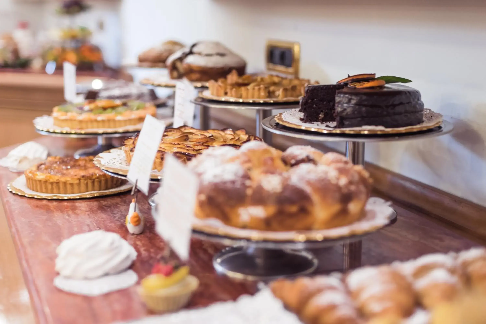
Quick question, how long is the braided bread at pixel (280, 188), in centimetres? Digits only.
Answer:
23.4
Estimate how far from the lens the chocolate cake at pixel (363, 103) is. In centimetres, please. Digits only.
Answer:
156.0
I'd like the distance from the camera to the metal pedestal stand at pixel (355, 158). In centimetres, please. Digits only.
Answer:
164.1
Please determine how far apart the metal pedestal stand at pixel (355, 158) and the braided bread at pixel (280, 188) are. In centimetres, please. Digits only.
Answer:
37.3
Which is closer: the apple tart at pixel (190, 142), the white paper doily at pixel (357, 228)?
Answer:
white paper doily
